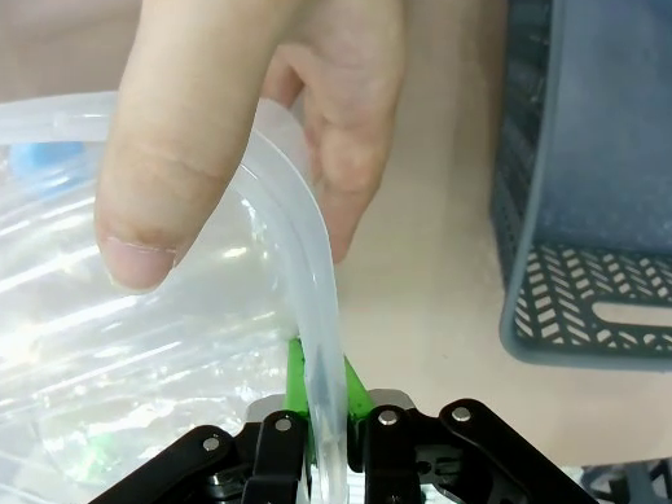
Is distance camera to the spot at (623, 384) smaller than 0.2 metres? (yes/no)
no
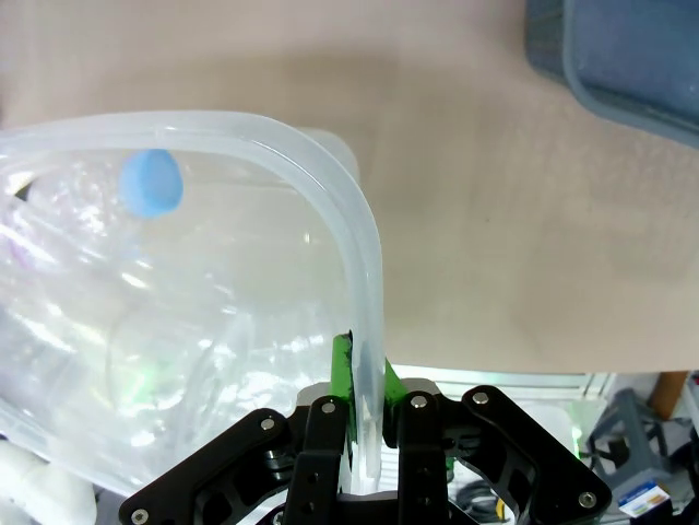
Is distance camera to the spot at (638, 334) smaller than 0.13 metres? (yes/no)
no
